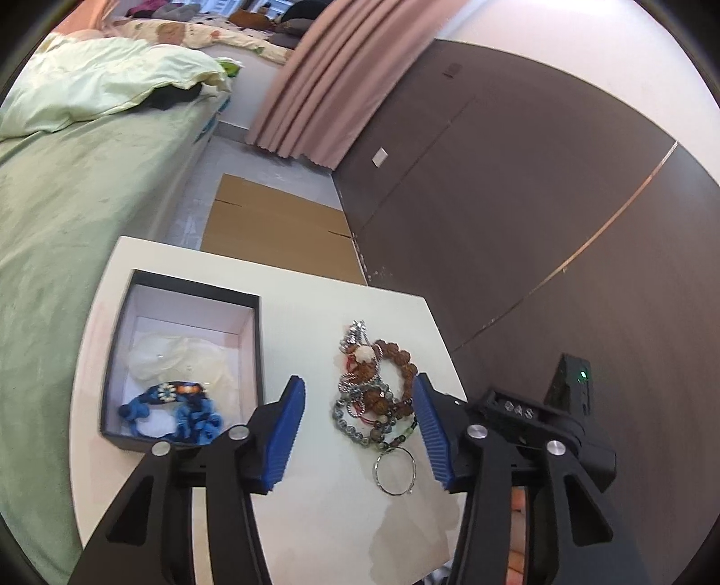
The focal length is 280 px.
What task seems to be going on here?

Sorting jewellery and accessories, probably into a box

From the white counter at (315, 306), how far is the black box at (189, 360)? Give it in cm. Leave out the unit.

16.3

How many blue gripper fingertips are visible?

Two

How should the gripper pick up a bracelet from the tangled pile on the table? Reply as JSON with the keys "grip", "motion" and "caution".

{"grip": "pinch one bracelet lightly by its beads", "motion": "lift slowly straight up", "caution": "stop if other pieces are caught on it, so that no string or chain snaps"}

